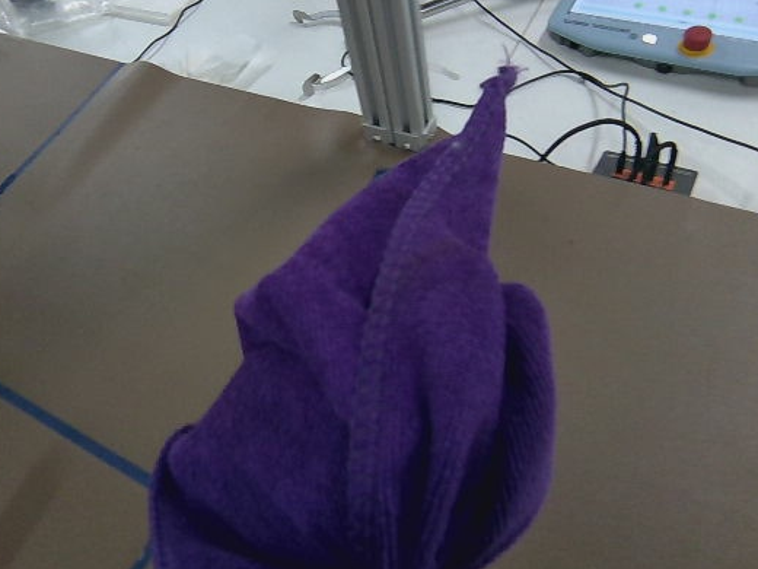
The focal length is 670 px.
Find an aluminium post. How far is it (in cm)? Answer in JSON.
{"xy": [372, 13], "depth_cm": 54.3}
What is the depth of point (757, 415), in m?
0.449
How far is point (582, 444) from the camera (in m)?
0.462
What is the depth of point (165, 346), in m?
0.583
